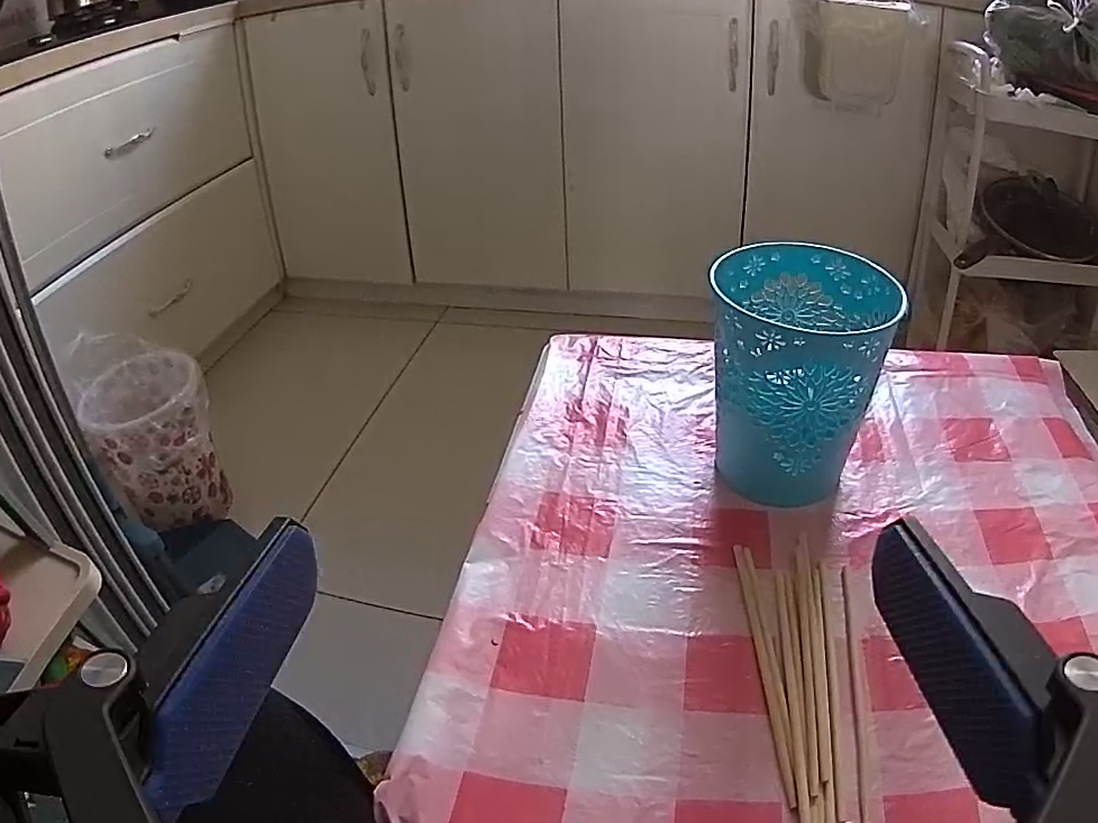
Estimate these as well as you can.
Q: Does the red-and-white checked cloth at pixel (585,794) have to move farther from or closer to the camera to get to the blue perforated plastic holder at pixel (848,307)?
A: Farther
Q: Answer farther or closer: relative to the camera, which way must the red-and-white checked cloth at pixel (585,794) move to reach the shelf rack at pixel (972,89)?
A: Farther
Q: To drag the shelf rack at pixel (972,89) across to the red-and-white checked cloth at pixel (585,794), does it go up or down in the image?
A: Down
